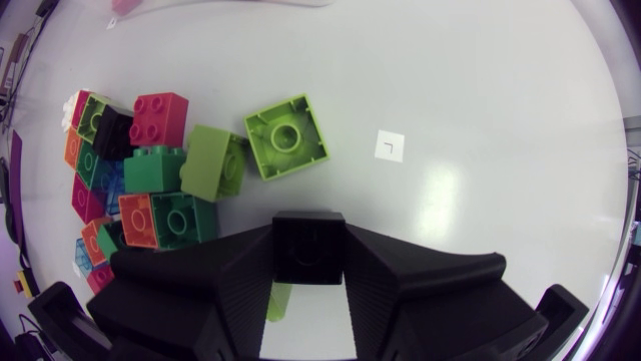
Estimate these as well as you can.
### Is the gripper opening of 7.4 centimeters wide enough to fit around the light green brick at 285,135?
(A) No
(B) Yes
B

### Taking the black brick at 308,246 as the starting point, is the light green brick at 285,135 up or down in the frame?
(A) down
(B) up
B

